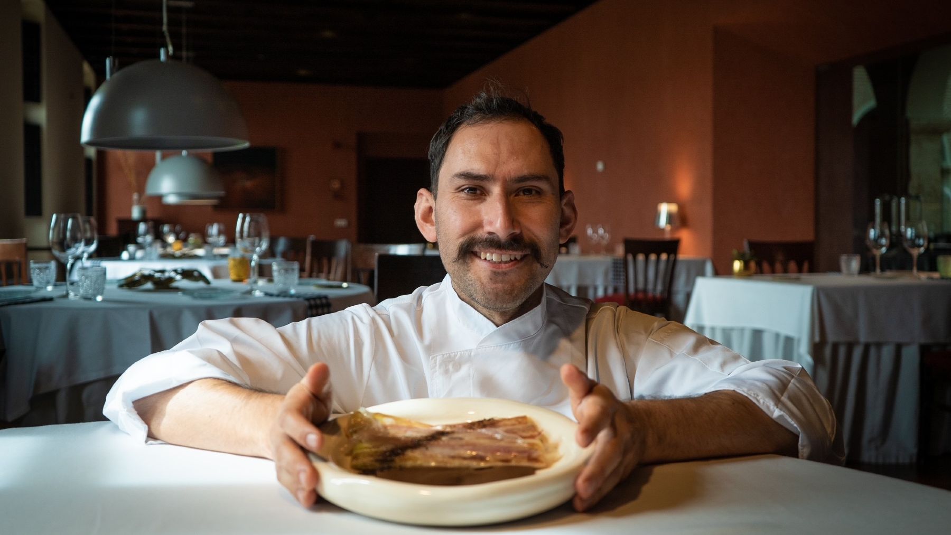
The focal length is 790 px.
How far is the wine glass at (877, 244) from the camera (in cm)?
388.5
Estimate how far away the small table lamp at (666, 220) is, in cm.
750.4
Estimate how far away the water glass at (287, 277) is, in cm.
296.9
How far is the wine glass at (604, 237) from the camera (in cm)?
721.9
